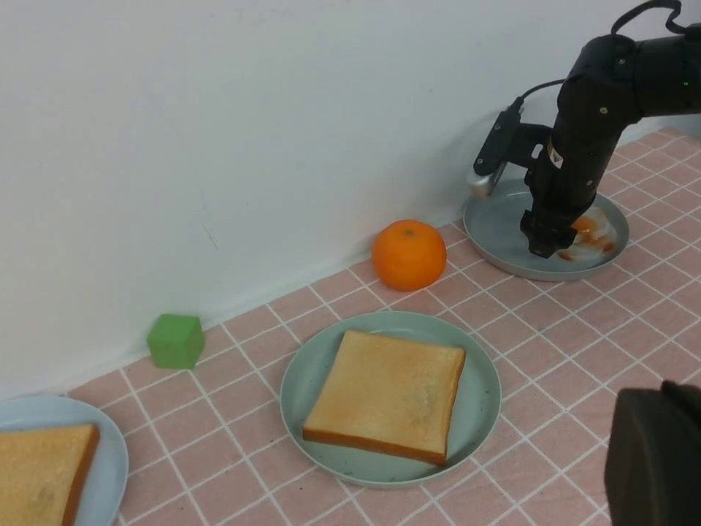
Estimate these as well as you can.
1. What's the grasp width for the slice at (384, 406)? Roughly is fine. Tell me briefly.
Around 4 inches, I'd say.
2. Estimate the camera's range to the slice at (384, 406). Roughly is fine. Tell me briefly.
I'd say 22 inches.
